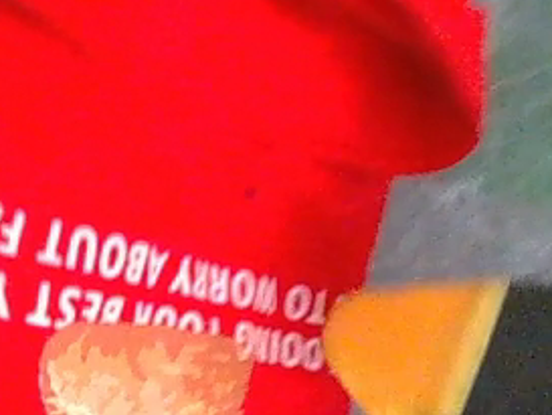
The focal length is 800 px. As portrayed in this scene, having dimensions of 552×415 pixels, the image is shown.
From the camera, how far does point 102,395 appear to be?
0.18 m

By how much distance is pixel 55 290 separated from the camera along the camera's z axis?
0.17 metres

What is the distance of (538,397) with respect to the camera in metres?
0.16

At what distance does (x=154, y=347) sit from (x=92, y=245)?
0.03 metres

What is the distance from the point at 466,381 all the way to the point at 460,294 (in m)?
0.02

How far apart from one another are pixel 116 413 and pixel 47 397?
0.065 feet

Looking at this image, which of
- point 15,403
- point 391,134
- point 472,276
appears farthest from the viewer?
point 472,276

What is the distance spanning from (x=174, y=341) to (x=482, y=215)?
17.4 cm

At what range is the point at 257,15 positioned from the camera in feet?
0.64

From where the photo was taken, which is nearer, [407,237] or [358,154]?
[358,154]

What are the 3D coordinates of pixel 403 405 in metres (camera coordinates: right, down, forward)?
(0.026, 0.041, 0.168)

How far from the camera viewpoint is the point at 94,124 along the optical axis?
0.570 feet

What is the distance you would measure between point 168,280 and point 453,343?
65 millimetres

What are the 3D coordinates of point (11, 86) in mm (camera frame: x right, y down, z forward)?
(-54, -25, 158)

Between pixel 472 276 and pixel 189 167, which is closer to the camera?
pixel 189 167

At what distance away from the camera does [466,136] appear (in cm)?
21.5

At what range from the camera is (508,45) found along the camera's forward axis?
1.042ft

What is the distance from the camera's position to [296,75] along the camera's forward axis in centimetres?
20.3

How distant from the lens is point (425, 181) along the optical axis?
0.975 feet

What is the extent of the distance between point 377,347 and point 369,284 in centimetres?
10.9

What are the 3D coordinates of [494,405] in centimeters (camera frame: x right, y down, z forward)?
(4.3, 3.9, 16.4)

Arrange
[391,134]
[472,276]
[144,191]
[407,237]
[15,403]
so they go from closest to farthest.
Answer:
[15,403]
[144,191]
[391,134]
[407,237]
[472,276]

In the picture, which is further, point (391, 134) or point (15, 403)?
point (391, 134)
